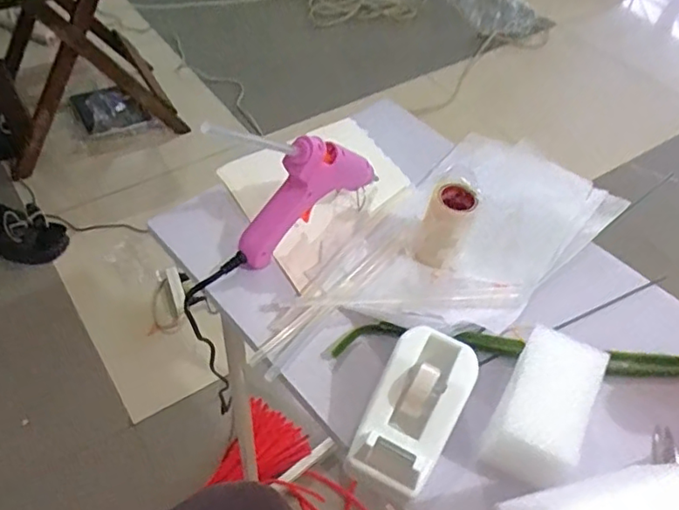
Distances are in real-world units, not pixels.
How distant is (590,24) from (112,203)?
157.0cm

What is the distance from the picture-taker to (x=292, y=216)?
17.81 inches

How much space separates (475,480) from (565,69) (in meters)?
1.814

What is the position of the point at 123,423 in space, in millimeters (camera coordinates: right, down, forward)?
(-399, 310, 1081)

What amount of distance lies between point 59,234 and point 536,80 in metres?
1.446

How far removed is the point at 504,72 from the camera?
1.867 metres

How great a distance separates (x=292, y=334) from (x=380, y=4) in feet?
5.532

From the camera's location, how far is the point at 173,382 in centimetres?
112.2

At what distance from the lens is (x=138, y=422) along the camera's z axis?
108.5cm

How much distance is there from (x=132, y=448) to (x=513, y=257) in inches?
34.01

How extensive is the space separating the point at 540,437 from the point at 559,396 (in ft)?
0.102

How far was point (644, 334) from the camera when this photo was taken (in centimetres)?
46.1

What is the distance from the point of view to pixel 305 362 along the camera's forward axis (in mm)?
421

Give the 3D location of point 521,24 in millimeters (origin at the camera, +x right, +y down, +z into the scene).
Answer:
(576, -732, 1955)

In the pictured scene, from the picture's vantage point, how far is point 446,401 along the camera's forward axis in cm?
37.2

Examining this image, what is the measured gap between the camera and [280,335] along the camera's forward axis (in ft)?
1.408

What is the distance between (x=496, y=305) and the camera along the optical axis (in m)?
0.458

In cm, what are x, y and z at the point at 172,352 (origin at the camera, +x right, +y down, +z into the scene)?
(-33.1, 19.3, 116.8)

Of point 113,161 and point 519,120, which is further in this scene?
point 519,120

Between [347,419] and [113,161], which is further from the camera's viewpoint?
[113,161]

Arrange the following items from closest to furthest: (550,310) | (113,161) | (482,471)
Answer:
(482,471) → (550,310) → (113,161)

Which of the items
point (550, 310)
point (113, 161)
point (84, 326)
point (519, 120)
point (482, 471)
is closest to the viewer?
point (482, 471)

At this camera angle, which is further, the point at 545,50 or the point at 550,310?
the point at 545,50
